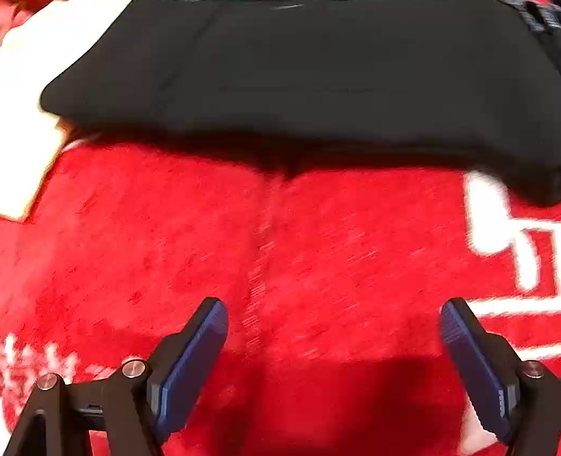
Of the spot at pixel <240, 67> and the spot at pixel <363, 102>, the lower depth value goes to the spot at pixel <363, 102>.
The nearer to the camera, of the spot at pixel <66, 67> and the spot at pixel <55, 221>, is the spot at pixel <55, 221>.
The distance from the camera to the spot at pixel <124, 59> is 19 centimetres.
